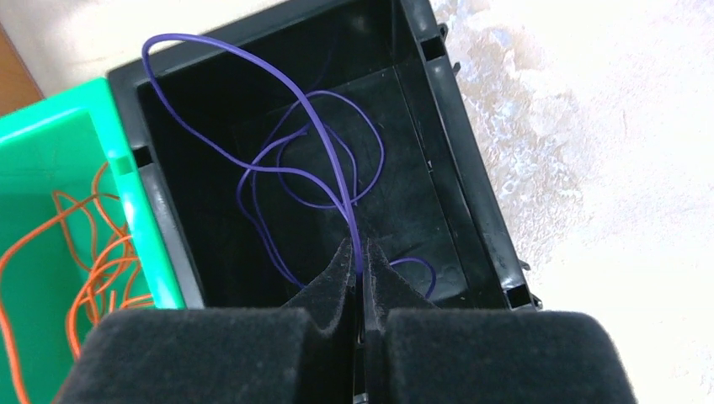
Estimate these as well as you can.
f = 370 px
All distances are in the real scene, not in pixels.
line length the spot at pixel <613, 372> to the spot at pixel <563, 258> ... 189 millimeters
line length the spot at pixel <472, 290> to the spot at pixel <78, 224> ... 231 millimeters
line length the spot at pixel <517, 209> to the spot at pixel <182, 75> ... 172 millimeters
